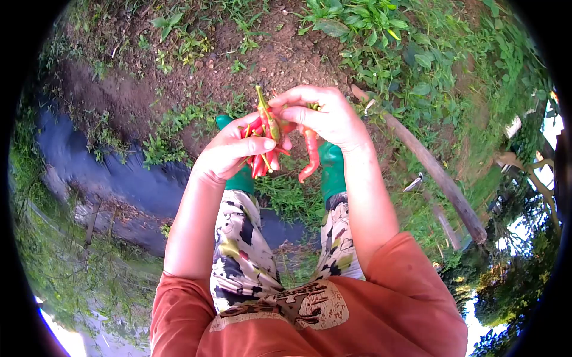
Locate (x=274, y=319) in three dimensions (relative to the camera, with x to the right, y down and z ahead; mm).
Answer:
(-17, 173, 171)

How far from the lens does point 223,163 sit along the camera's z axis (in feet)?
0.77

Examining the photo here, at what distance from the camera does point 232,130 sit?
0.24 m

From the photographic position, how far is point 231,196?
1.741 feet

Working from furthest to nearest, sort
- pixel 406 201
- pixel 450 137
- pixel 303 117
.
pixel 450 137 → pixel 406 201 → pixel 303 117

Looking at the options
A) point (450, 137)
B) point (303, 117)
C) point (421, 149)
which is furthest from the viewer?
point (450, 137)

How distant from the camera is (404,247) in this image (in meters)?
0.23

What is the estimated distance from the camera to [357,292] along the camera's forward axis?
20.6 centimetres

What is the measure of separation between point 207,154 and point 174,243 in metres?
0.15

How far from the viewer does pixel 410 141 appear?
12.59 inches

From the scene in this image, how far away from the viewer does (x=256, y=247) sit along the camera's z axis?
0.47m

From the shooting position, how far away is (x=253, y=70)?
1.606ft

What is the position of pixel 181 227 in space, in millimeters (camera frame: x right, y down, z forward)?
(-161, 76, 234)

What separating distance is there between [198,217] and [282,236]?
0.95 meters

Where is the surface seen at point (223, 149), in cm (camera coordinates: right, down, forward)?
(-8.5, -3.5, 22.6)

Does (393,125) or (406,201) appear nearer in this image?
(393,125)

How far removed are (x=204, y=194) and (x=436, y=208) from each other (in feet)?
2.51

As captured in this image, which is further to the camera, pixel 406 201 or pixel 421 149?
pixel 406 201

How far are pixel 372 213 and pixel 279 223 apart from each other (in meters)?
0.85

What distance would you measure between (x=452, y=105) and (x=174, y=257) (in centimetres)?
67.3

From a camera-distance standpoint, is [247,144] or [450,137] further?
[450,137]

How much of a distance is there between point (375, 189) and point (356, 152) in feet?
0.21

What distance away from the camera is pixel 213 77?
0.50 m
